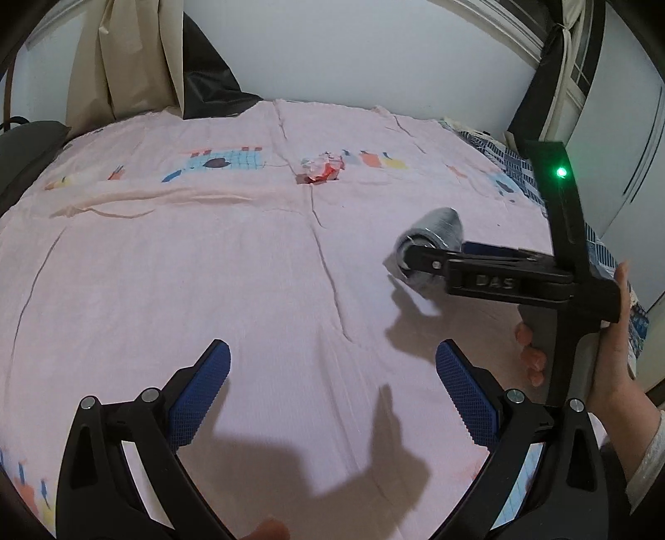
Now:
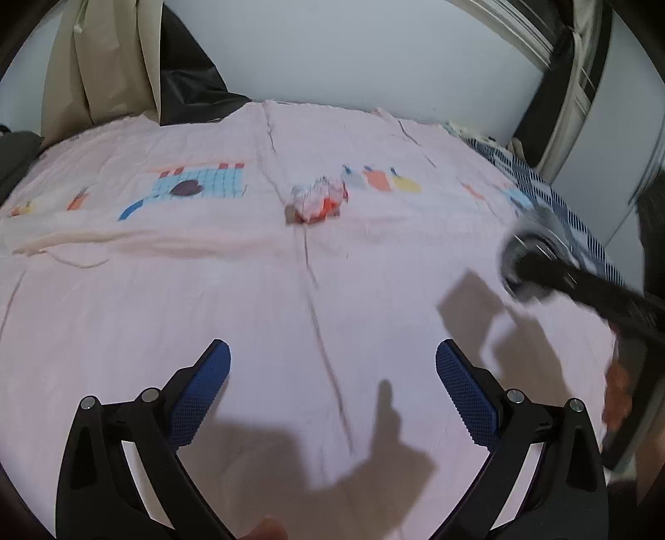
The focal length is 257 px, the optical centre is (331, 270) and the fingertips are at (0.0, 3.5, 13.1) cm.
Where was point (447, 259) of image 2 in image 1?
[425, 214]
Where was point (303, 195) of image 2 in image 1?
[310, 163]
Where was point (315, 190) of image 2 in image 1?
[318, 159]
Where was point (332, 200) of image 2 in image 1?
[332, 166]
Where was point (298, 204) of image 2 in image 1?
[306, 169]
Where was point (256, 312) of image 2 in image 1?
[273, 239]
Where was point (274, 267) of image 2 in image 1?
[287, 210]
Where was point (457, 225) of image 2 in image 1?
[436, 192]
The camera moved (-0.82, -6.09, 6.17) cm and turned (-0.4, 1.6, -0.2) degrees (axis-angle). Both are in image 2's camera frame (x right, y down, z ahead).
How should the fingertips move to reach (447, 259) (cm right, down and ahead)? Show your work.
In image 1: (425, 214)
Lens distortion: too large to triangulate
Depth ≈ 24.1 cm
Right of the camera ≈ 11.7 cm
Down from the camera ≈ -1.1 cm
Offset = (right, down, depth) - fingertips = (11.7, -1.1, 24.1) - (0.0, 3.5, 13.1) = (11.7, -4.6, 11.0) cm
If I closed now, would that point be between the fingertips? no
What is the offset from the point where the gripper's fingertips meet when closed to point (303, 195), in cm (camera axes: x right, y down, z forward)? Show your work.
In image 1: (310, 163)
Lens distortion: too large to triangulate
Depth ≈ 21.0 cm
Right of the camera ≈ -2.4 cm
Down from the camera ≈ -6.3 cm
Offset = (right, down, depth) - fingertips = (-2.4, -6.3, 21.0) - (0.0, 3.5, 13.1) = (-2.4, -9.8, 7.9) cm
If I closed now, would that point be between the fingertips? no
